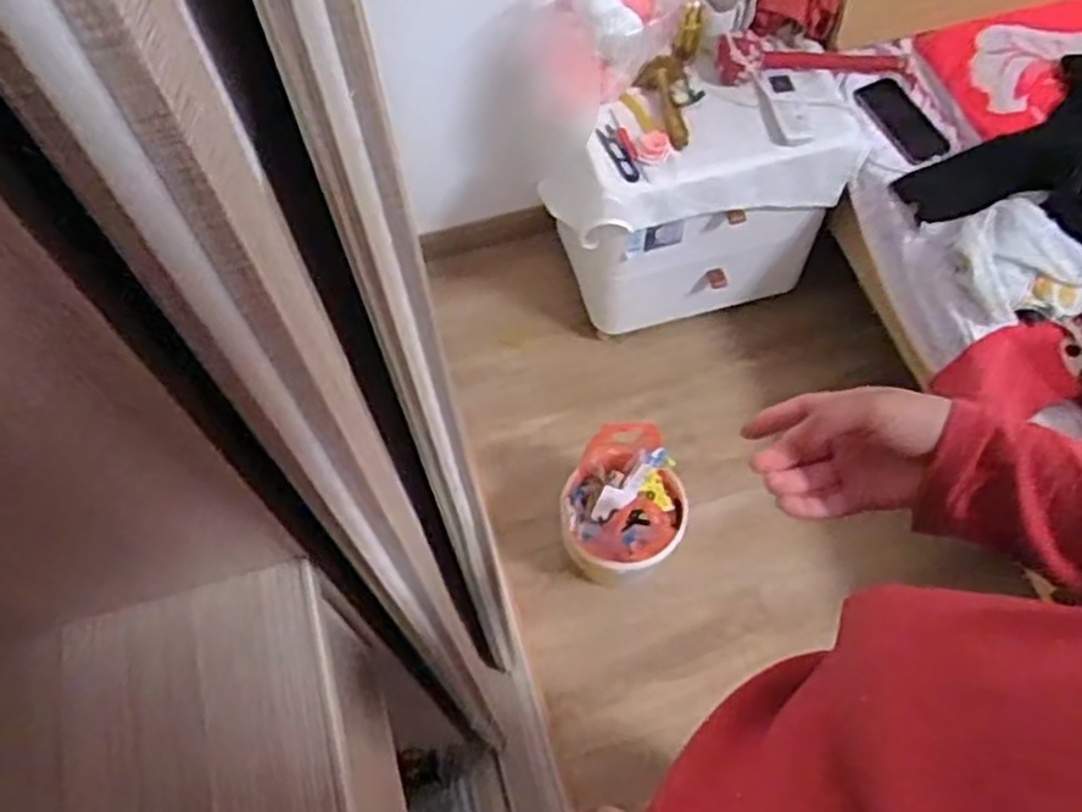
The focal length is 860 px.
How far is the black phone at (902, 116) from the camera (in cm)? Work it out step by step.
Edge pixels: (868, 84), (934, 158)
True size parallel to the image plane ≈ 15.9 cm
Apparent size = sqrt((934 - 868)^2 + (158 - 84)^2) = 99 px
Distance from the camera = focal length * true size / apparent size = 860 * 15.9 / 99 = 138.1 cm
